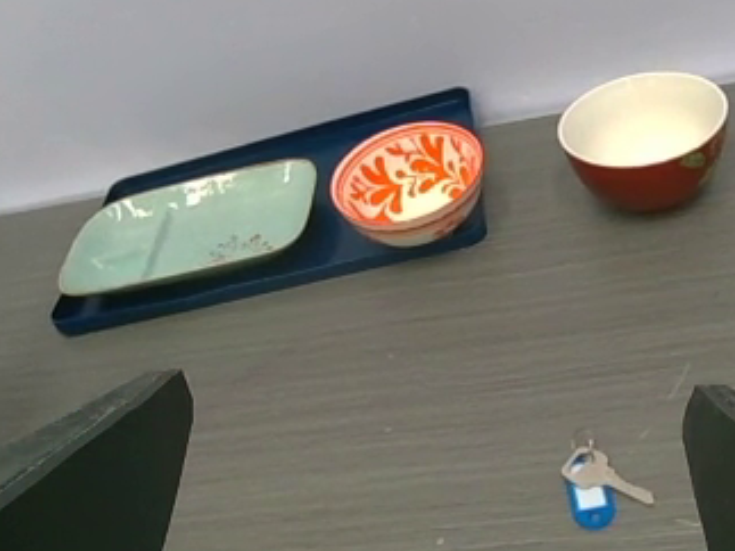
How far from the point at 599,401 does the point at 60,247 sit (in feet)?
1.788

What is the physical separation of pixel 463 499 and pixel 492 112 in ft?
1.370

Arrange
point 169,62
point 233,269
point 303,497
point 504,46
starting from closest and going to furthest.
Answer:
1. point 303,497
2. point 233,269
3. point 504,46
4. point 169,62

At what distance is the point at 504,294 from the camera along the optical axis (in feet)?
1.982

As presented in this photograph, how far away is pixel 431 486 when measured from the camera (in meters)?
0.505

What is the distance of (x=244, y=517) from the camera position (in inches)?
21.01

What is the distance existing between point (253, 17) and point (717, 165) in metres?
0.409

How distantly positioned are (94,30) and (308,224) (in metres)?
0.277

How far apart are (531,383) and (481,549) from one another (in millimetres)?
115

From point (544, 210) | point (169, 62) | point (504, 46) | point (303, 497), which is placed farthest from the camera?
point (169, 62)

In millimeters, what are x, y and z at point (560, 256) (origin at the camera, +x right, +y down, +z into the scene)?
(135, -14, 613)

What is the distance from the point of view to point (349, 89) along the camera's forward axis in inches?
32.06

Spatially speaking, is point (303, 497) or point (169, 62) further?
point (169, 62)

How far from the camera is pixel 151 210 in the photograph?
808mm

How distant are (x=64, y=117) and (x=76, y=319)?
25.3 cm

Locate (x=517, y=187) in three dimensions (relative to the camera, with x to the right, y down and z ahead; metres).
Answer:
(0.117, -0.068, 0.688)

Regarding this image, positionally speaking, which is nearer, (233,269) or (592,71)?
(233,269)

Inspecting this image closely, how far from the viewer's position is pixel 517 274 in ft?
2.013

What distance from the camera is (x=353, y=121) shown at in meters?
0.824

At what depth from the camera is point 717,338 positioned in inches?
20.23

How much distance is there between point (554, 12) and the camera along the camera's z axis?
73.1 cm

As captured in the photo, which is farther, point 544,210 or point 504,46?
point 504,46

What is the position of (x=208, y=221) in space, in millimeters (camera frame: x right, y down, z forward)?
(-134, -45, 773)
